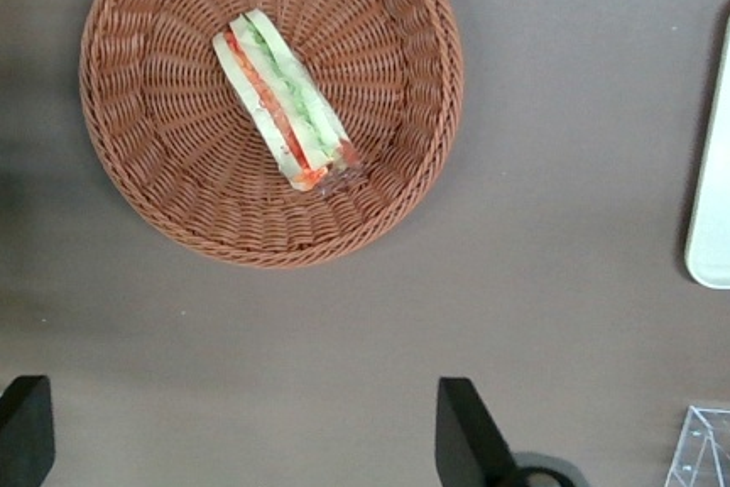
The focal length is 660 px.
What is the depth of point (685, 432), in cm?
63.8
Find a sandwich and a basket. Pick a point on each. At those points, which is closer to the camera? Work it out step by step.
Sandwich: pixel (286, 98), depth ≈ 46.5 cm
Basket: pixel (144, 153), depth ≈ 54.6 cm
Comparison: 46.5 < 54.6
Closer: sandwich
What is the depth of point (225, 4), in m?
0.52
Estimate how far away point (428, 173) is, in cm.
51.3
